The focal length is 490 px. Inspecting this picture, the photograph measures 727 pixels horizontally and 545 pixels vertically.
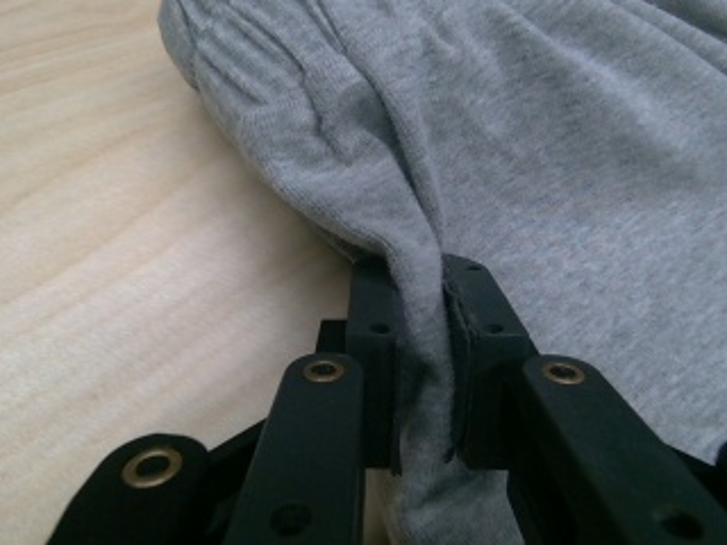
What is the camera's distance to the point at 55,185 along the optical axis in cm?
12.2

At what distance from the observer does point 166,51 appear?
135 millimetres

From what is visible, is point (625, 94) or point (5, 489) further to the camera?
point (625, 94)

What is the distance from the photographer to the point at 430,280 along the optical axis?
0.297 feet

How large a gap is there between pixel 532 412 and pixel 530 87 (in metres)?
0.10

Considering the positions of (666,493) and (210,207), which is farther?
(210,207)

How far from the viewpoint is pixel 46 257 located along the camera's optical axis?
0.11 meters

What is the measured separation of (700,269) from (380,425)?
0.09 meters

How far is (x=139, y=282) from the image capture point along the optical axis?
11.4cm

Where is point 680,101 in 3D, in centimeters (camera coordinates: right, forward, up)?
(9.2, 14.0, 5.0)

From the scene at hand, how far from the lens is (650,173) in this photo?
12.5 cm

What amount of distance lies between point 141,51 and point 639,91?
0.14 meters

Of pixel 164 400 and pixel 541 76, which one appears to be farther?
pixel 541 76

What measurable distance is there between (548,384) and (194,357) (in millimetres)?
75

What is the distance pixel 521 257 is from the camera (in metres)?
0.11

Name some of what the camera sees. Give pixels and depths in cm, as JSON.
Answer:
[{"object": "grey shorts", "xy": [575, 171], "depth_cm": 12.2}]

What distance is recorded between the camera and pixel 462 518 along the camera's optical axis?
0.261 ft

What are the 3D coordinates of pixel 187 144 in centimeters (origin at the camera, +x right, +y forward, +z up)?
(-4.7, 13.2, 3.4)
